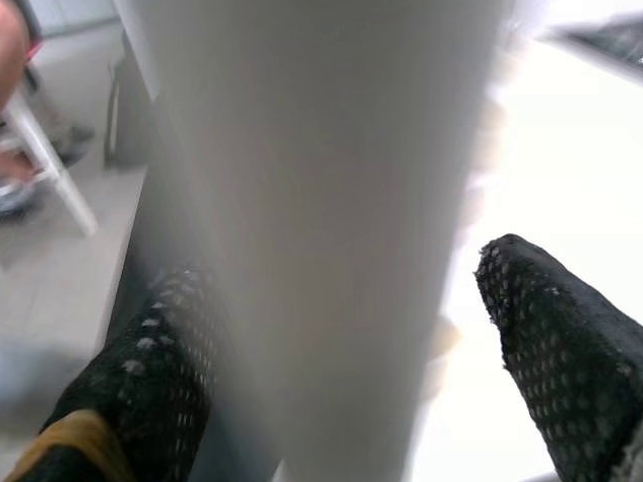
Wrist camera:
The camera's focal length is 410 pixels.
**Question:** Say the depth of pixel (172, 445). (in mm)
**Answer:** I'd say 66 millimetres.

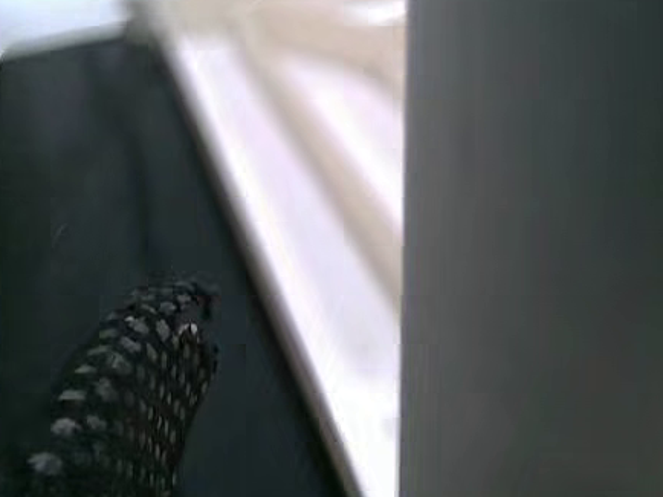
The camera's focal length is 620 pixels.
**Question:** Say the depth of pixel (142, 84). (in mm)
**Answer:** I'd say 443 millimetres.

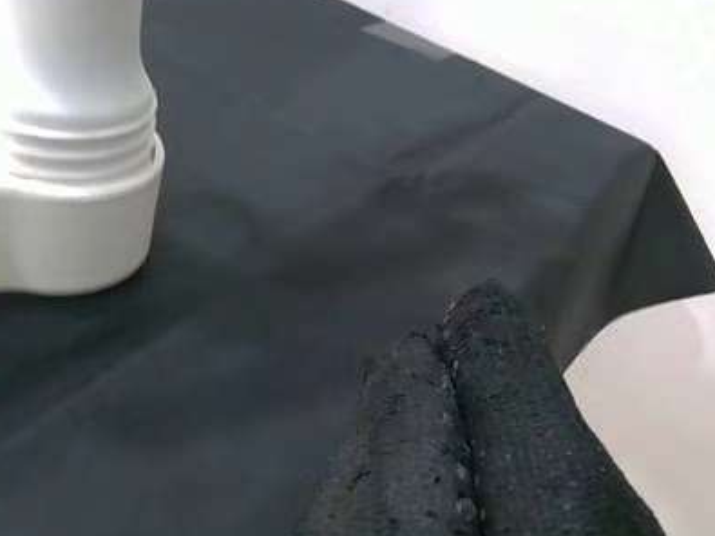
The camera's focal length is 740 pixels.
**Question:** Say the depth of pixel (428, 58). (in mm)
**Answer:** I'd say 487 millimetres.

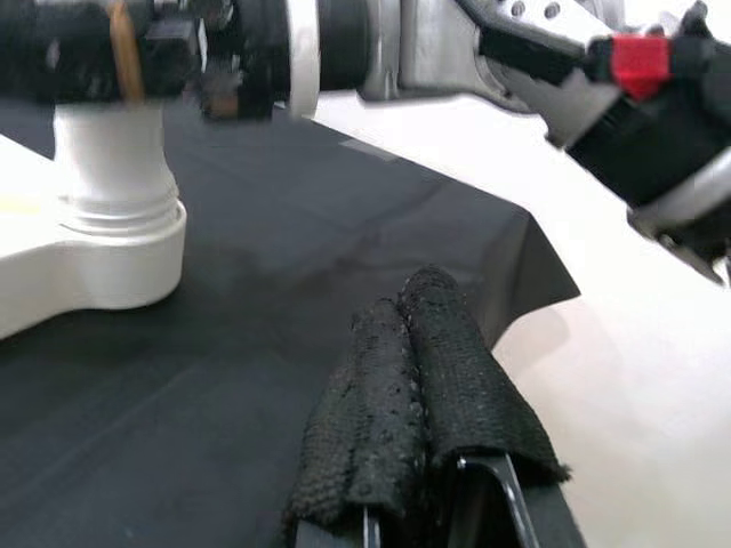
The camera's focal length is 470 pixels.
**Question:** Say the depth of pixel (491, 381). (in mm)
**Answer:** I'd say 62 millimetres.

